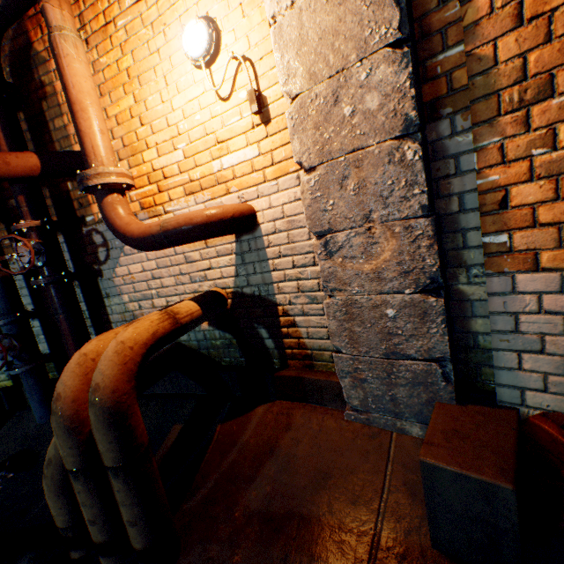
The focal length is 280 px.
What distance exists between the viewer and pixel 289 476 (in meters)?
1.80

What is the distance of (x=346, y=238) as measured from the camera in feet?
5.22

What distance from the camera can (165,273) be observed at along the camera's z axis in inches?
104

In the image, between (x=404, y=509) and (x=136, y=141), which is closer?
(x=404, y=509)

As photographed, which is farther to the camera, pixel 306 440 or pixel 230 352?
pixel 230 352

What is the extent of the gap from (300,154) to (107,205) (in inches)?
60.7

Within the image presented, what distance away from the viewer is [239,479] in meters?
1.90

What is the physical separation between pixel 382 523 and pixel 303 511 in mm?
433

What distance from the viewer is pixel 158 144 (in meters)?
2.36

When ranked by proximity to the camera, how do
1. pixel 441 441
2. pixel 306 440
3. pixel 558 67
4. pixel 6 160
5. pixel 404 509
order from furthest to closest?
pixel 6 160 > pixel 306 440 > pixel 404 509 > pixel 441 441 > pixel 558 67

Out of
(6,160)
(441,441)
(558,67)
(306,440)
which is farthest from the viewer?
(6,160)

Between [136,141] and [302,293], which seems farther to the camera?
[136,141]

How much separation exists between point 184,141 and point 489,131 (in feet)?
6.66

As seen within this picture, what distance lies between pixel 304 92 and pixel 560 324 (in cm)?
164

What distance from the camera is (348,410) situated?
6.20 ft

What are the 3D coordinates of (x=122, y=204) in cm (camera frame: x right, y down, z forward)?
(-125, -61, 221)

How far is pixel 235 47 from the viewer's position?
1887 mm

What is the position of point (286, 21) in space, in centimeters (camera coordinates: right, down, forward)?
(3, -137, 149)

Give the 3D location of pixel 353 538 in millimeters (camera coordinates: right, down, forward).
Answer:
(364, 1296, 1428)

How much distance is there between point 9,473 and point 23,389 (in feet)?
3.49

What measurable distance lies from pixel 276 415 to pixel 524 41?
2410mm

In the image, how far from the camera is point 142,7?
2.14m

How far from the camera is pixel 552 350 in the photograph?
1228 mm
